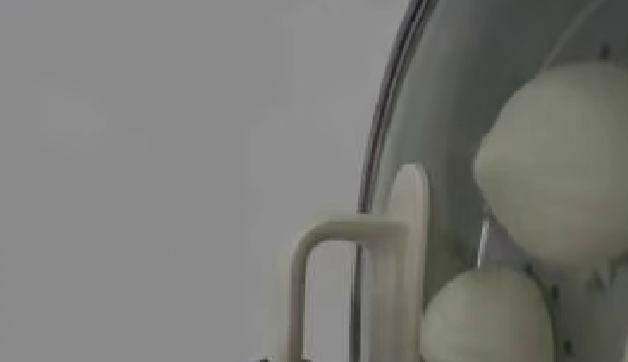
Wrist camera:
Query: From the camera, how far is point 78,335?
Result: I'd say 0.479 m.
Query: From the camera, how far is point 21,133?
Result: I'd say 0.502 m.
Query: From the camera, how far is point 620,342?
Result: I'd say 0.230 m.
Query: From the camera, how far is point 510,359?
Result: I'd say 0.254 m.
